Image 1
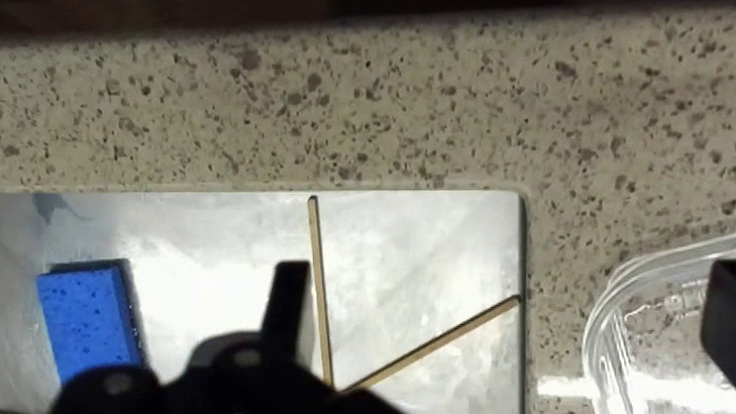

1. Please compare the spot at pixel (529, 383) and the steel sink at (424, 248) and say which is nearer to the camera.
the spot at pixel (529, 383)
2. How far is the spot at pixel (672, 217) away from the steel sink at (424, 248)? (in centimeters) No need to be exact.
about 22 cm
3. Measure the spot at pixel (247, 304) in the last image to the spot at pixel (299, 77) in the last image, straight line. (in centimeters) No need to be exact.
about 26 cm
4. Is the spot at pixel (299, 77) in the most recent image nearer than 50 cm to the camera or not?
yes
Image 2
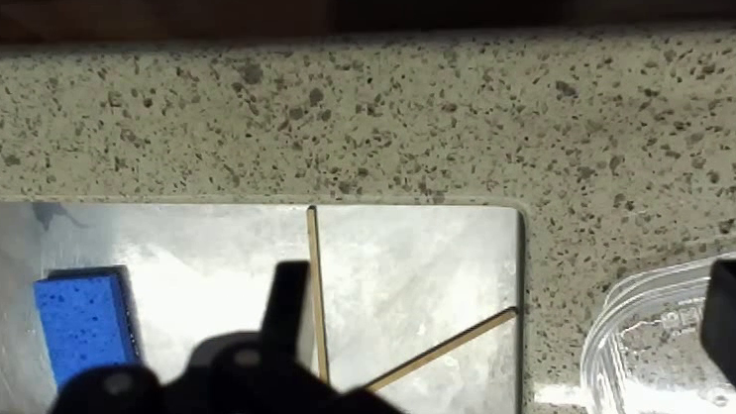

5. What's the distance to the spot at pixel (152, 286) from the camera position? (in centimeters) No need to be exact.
about 62 cm
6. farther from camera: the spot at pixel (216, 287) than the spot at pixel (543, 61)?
yes
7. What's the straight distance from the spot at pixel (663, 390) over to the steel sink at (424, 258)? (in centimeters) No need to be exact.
about 22 cm
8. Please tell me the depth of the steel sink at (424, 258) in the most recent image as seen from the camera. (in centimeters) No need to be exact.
about 56 cm
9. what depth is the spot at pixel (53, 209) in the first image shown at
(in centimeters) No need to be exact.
about 62 cm
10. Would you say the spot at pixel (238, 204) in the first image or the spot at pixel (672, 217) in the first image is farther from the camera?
the spot at pixel (238, 204) in the first image
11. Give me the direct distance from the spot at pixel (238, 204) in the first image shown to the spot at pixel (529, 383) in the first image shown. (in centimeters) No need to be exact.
about 29 cm
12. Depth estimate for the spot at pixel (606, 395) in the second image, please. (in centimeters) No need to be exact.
about 39 cm
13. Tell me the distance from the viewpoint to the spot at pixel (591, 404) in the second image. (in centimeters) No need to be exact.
about 39 cm
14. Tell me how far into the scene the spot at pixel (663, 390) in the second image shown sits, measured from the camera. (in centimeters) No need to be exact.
about 39 cm
